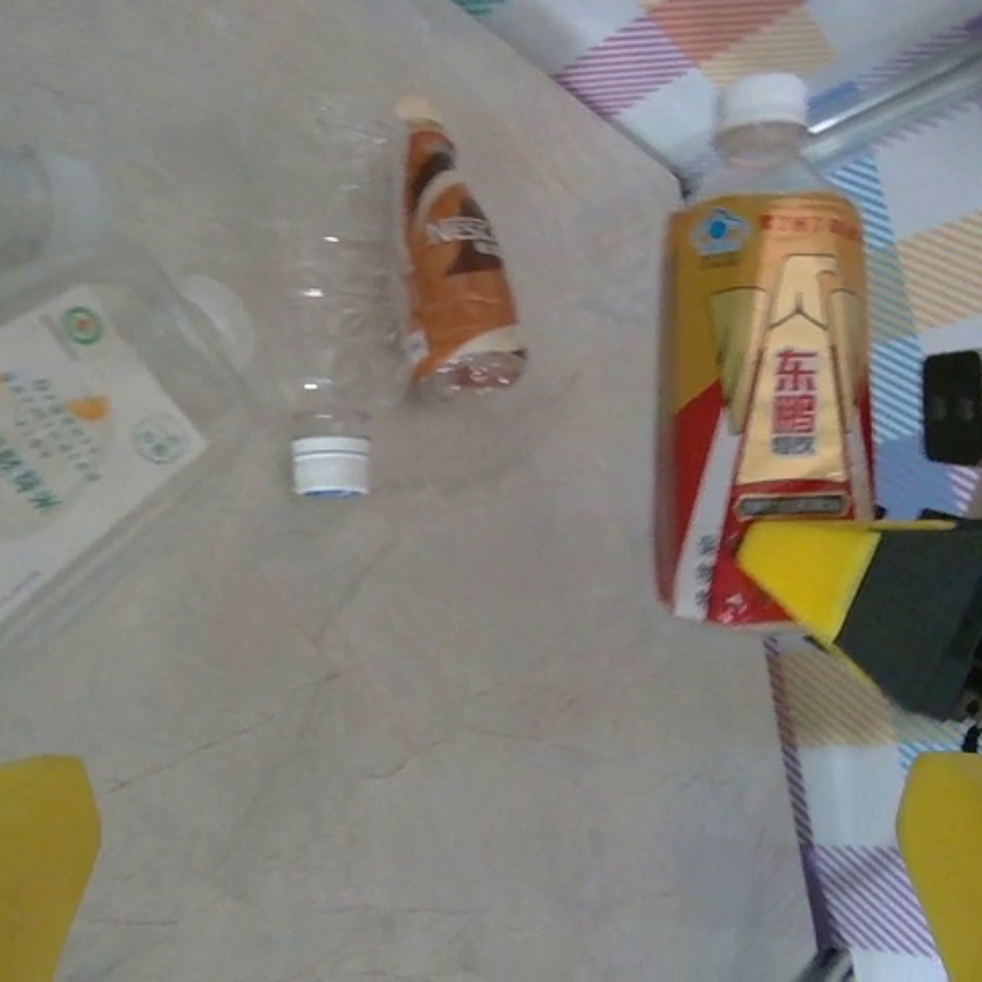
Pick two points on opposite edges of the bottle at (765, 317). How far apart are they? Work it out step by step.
Real size ≈ 18.1 cm
Edge pixels: (765, 74), (765, 625)
Apparent size = 625 − 74 = 551 px
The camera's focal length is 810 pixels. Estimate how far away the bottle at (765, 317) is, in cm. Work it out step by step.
Distance = focal length × real size / apparent size = 810 × 18.1 / 551 = 26.6 cm
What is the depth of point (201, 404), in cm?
26.0
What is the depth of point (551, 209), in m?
0.57
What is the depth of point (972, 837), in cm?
8.1
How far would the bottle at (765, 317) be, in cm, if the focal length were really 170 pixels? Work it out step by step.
Distance = focal length × real size / apparent size = 170 × 18.1 / 551 = 5.6 cm
